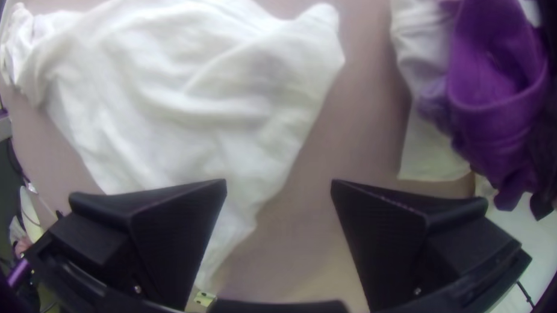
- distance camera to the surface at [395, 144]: 0.15 m.
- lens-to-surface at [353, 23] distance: 0.12 m.
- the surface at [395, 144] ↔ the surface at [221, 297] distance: 0.30 m.
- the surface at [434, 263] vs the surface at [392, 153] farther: The surface at [392, 153].
